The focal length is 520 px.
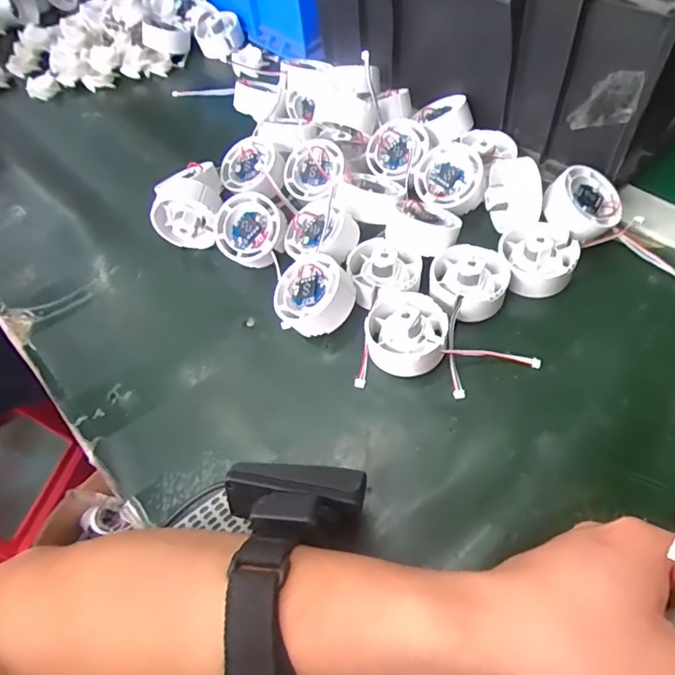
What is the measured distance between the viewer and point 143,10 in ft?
2.016

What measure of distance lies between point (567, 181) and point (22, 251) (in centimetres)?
57.6

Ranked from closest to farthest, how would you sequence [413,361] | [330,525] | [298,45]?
1. [330,525]
2. [413,361]
3. [298,45]

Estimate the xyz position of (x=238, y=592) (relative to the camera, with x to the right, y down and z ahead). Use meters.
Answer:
(-0.041, 0.107, 0.218)

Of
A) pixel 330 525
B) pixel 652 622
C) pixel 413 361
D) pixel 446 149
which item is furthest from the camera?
pixel 446 149

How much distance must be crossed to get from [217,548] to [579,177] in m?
0.359

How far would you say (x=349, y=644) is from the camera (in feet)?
0.676

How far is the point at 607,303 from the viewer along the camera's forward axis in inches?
14.57

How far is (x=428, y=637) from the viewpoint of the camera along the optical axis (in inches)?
7.79

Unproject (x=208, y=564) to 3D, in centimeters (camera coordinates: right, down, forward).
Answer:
(-5.6, 9.9, 22.7)

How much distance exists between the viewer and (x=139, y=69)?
604mm

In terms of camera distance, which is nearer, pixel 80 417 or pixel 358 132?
pixel 80 417

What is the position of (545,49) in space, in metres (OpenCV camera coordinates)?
(0.160, -0.222, 0.402)

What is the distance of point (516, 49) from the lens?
40.1 centimetres

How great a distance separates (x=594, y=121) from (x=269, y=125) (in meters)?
0.274

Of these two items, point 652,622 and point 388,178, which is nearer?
point 652,622

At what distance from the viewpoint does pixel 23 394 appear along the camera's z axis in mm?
763

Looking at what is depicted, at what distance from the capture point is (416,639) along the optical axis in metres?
0.199

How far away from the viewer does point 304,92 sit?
0.482 meters

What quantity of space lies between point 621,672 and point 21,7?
93.9cm

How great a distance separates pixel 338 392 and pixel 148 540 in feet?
0.492

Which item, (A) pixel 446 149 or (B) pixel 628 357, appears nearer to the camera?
(B) pixel 628 357

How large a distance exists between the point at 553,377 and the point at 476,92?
0.371 meters
